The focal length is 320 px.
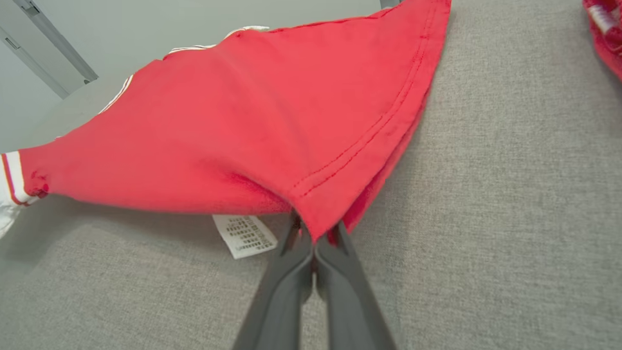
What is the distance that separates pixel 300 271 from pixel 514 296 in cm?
10.3

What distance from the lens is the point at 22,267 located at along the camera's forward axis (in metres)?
0.26

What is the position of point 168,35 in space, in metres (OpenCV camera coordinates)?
(-0.373, -0.365, 0.816)

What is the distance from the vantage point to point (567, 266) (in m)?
0.13

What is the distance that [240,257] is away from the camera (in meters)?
0.18

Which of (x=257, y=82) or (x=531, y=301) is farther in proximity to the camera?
(x=257, y=82)

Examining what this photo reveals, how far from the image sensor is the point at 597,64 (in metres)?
0.19

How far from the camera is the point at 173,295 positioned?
185 millimetres

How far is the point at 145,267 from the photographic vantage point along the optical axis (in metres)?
0.20

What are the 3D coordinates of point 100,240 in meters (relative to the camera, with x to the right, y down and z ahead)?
(-0.165, 0.051, 0.239)

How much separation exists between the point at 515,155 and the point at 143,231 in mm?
243

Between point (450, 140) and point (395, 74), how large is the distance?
7.2 centimetres

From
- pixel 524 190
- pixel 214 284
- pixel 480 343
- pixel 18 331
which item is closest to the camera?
pixel 480 343

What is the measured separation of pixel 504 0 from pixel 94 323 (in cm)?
40.3

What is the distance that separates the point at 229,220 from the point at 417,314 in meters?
0.12

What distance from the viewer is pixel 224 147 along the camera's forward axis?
0.669 feet

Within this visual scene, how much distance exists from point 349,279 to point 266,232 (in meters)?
0.12

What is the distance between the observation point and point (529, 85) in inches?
7.66

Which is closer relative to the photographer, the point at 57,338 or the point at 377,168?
the point at 377,168

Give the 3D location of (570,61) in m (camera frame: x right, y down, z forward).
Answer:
(0.162, -0.071, 0.198)

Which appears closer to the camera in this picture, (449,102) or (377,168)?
(377,168)

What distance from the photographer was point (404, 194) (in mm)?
172

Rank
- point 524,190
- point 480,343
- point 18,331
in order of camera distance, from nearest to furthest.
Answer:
point 480,343 → point 524,190 → point 18,331
